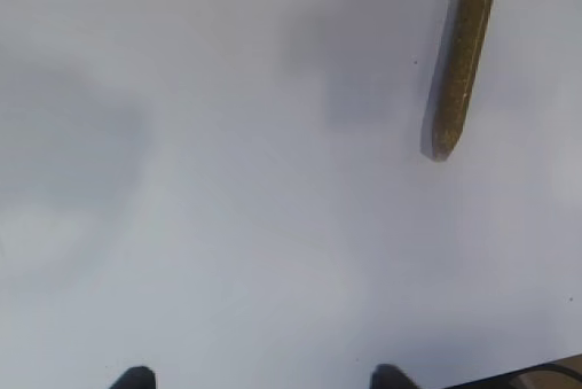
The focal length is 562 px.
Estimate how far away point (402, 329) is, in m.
0.300
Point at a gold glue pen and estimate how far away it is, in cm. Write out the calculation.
Pixel: (459, 75)
Edges: (442, 75), (473, 82)
Span in pixels = sqrt((473 - 442)^2 + (82 - 75)^2) = 32 px
Actual span: about 1.5 cm
Depth = focal length * actual span / span in pixels = 562 * 1.5 / 32 = 26.3 cm
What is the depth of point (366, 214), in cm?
28.2
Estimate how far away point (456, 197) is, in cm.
28.9
